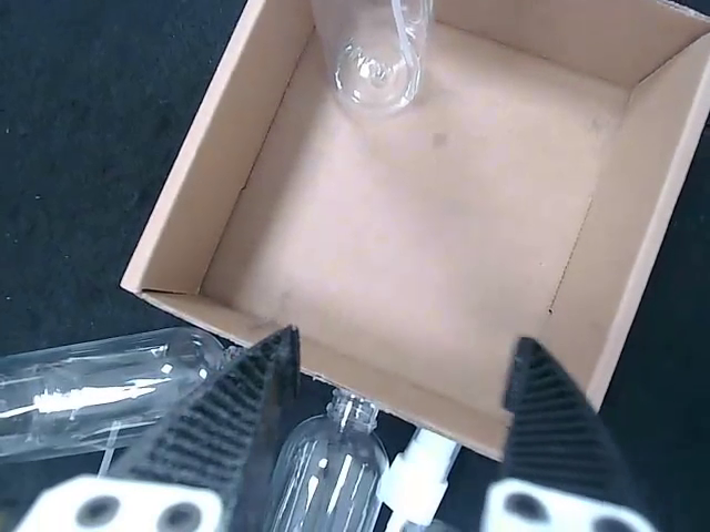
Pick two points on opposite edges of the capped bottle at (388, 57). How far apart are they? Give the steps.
True size ≈ 4.2 cm
Endpoints: (325, 57), (424, 57)
Size in pixels = 424 - 325 = 99 px
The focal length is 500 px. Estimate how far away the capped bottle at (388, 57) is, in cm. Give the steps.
Distance from the camera = focal length * true size / size in pixels = 500 * 4.2 / 99 = 21.2 cm
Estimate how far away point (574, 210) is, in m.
0.209
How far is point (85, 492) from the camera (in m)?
0.077
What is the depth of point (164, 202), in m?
0.169
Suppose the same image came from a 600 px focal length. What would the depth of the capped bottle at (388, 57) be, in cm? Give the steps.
Distance from the camera = focal length * true size / size in pixels = 600 * 4.2 / 99 = 25.5 cm
